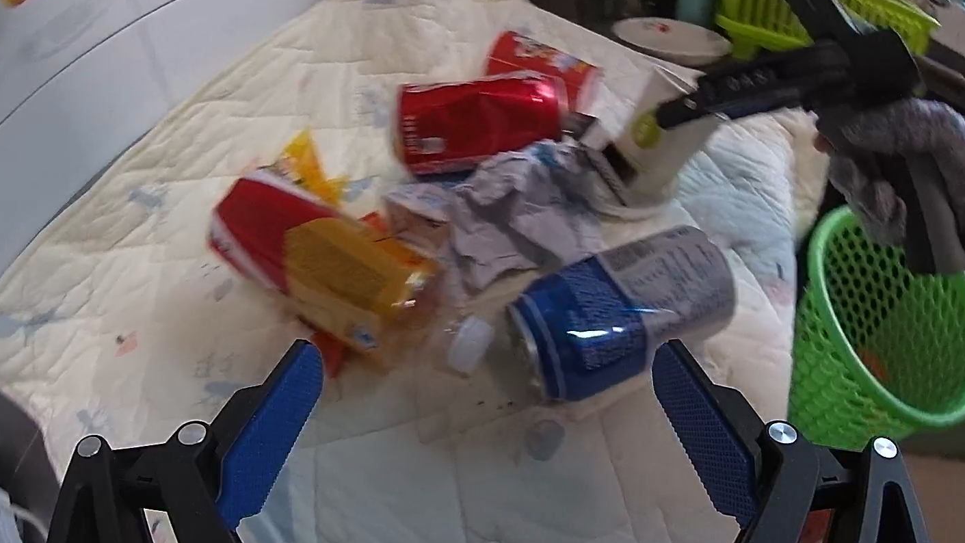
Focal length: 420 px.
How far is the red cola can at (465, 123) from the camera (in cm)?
26.6
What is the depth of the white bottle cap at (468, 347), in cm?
22.4
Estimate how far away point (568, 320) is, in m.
0.18
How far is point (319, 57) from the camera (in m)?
0.42
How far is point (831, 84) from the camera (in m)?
0.14
